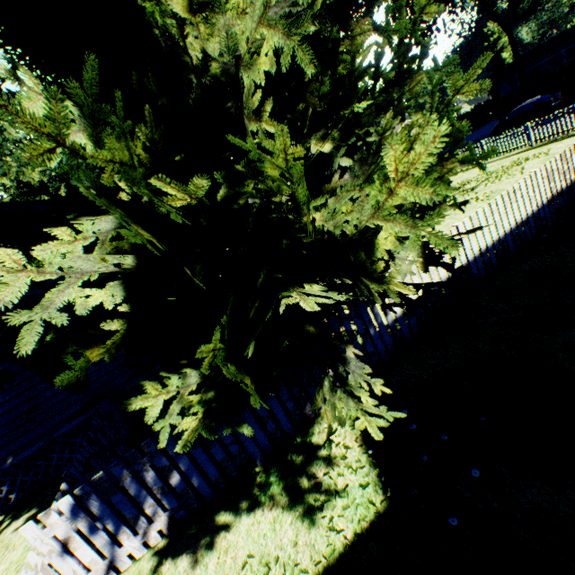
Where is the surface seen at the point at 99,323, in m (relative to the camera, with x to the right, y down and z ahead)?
(-2.27, 0.44, 3.47)

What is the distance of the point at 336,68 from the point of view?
10.5 ft

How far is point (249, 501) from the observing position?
13.8 ft

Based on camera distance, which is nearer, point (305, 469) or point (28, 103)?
point (28, 103)

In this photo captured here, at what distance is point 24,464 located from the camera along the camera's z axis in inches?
291

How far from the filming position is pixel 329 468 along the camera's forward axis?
4.07 m

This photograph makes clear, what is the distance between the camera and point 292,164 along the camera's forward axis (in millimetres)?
2084

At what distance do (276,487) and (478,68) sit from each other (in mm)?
5487

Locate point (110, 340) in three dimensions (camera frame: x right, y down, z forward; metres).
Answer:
(-1.80, 0.54, 2.93)

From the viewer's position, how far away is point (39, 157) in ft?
5.43

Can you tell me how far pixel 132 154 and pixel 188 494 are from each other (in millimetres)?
4646

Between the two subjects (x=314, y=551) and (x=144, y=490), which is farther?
(x=144, y=490)

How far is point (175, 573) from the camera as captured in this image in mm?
3746

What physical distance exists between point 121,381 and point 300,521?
21.3ft

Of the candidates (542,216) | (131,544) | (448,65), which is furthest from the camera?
(542,216)

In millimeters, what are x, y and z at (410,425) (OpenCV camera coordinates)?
(1711, 1924, 4012)

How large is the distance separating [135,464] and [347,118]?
568cm

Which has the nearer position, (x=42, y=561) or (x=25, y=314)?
(x=25, y=314)

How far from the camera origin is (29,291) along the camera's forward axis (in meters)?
7.08

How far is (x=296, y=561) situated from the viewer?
322cm

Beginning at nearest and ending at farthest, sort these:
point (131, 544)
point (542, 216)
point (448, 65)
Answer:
1. point (448, 65)
2. point (131, 544)
3. point (542, 216)

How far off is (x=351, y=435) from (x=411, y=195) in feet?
12.1

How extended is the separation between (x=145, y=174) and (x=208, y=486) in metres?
4.48
